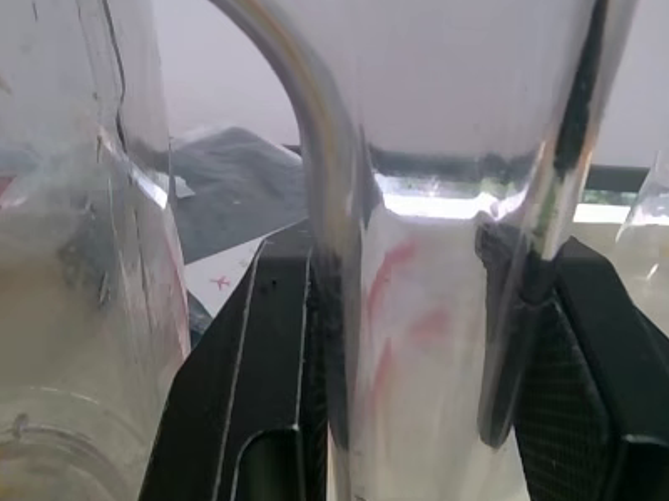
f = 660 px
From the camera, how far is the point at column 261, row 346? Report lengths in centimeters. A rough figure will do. 7 centimeters.
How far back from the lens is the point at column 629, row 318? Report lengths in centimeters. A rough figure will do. 7 centimeters.
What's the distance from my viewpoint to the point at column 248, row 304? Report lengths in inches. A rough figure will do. 3 inches.
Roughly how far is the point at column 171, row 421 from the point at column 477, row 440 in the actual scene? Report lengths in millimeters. 36 millimeters.
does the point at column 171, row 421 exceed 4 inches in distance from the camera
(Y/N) N.
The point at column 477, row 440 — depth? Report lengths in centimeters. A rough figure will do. 8 centimeters.
